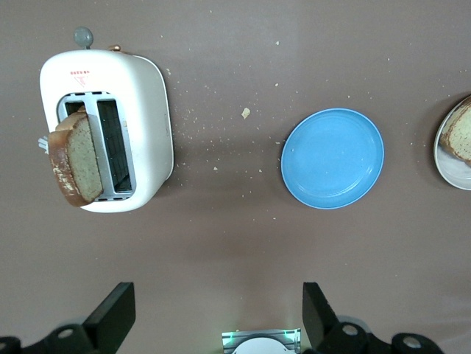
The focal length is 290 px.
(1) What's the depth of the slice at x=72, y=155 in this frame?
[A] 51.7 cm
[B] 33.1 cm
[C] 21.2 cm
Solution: B
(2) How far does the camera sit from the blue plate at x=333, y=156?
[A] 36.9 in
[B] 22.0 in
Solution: B
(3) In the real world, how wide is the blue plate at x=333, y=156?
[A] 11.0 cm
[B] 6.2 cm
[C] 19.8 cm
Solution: C
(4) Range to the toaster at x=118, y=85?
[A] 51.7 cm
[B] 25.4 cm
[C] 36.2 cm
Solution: C
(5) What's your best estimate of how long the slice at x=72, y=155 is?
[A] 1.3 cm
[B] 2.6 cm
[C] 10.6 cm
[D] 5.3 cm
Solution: C
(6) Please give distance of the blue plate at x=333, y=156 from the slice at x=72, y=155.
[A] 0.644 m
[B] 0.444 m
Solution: B
